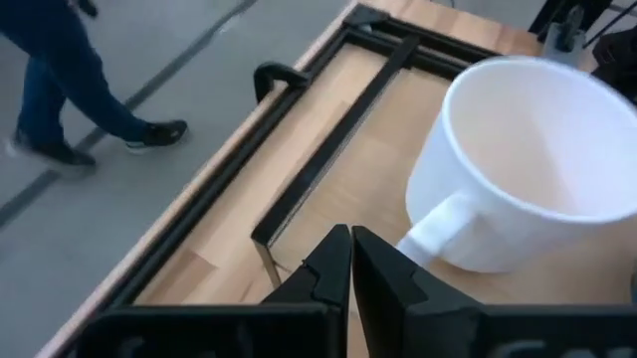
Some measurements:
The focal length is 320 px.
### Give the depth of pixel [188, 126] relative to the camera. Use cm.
roughly 150.4 cm

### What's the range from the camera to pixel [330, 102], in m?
roughly 0.452 m

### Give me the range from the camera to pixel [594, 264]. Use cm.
roughly 19.3 cm

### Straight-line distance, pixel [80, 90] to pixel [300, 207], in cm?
roughly 123.5 cm

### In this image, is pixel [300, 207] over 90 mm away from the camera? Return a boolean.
true

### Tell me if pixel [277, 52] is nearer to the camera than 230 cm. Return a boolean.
true

